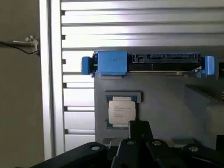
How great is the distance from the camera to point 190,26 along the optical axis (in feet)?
1.043

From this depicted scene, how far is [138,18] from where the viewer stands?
32.5 centimetres

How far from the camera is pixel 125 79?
332 mm

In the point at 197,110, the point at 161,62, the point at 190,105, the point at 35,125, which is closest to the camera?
the point at 161,62

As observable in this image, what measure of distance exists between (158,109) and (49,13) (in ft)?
0.762

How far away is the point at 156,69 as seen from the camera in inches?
7.16

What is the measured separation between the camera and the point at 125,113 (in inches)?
12.73

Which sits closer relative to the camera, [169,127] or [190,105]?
[190,105]

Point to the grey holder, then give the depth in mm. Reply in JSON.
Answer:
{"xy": [166, 101], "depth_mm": 331}

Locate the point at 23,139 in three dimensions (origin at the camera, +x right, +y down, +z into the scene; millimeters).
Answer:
(-505, 312, 1256)

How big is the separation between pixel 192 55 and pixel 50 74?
0.242m

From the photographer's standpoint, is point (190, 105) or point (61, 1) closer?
point (190, 105)

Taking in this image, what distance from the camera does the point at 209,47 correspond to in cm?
31.9

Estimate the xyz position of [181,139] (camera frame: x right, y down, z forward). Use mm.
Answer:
(109, 88, 336)

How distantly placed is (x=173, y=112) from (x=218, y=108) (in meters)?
0.141

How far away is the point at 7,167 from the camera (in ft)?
4.249

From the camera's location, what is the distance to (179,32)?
321 millimetres

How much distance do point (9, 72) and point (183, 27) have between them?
3.709 ft
